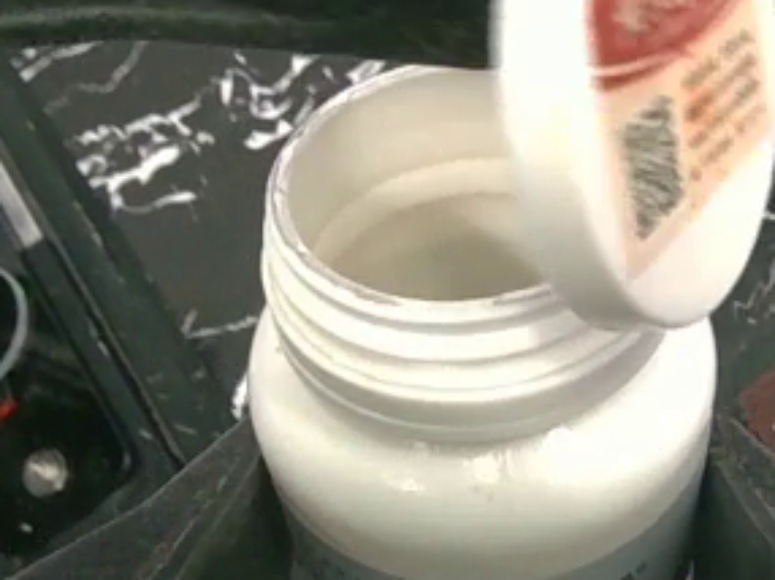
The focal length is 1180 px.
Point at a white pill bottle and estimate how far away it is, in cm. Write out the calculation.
Position in the image: (510, 524)
Edges: (264, 255), (710, 335)
Span in pixels = √((710 − 264)² + (335 − 255)²) = 453 px
Physical span ≈ 4.4 cm
Distance = focal length × physical span ÷ span in pixels = 1180 × 4.4 ÷ 453 = 11.5 cm
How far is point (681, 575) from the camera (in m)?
0.13
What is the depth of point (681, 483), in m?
0.12
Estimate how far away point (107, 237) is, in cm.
53.4
